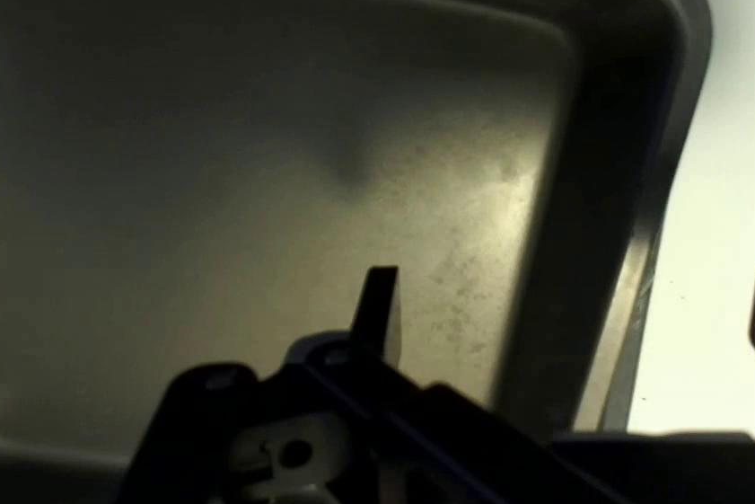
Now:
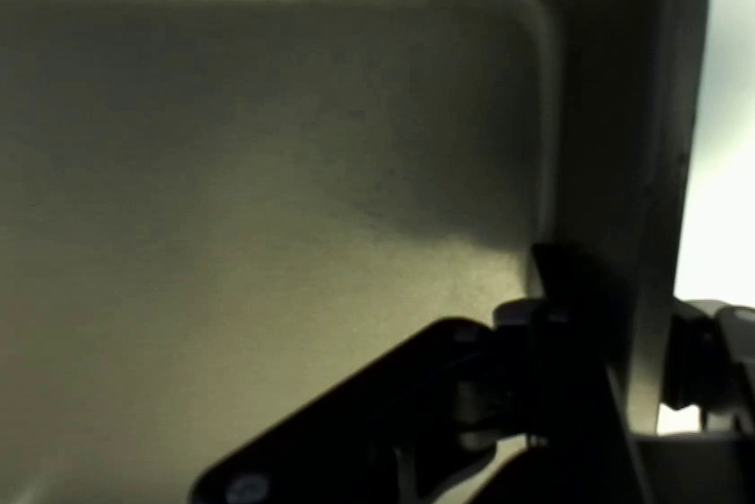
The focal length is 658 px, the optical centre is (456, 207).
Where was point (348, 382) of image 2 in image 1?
on the gripper
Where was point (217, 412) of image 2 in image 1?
hidden
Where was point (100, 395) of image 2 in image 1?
hidden
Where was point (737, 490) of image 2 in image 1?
on the gripper
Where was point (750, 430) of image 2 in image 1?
on the gripper
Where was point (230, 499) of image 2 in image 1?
on the gripper
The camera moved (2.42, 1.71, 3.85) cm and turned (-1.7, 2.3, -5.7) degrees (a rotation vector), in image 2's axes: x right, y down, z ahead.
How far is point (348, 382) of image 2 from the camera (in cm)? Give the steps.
Match in image 1: it moves with the camera, so can't triangulate
Depth: about 10.7 cm
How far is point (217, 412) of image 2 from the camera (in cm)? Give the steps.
Match in image 1: hidden, so can't triangulate
Depth: about 19.9 cm
